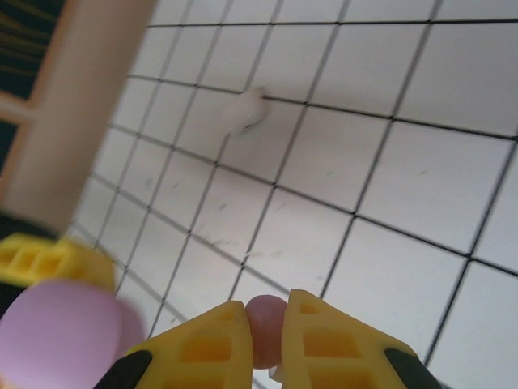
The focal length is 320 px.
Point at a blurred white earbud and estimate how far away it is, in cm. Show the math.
Position in the image: (245, 109)
Endpoints: (227, 127), (263, 97)
Apparent size = sqrt((263 - 227)^2 + (127 - 97)^2) = 47 px
Real size ≈ 5.8 cm
Distance = focal length * real size / apparent size = 320 * 5.8 / 47 = 39.5 cm
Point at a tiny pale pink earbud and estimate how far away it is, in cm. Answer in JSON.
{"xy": [265, 328], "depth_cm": 7.6}
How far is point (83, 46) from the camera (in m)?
0.602
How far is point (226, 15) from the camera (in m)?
0.480
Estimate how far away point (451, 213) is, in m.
0.265
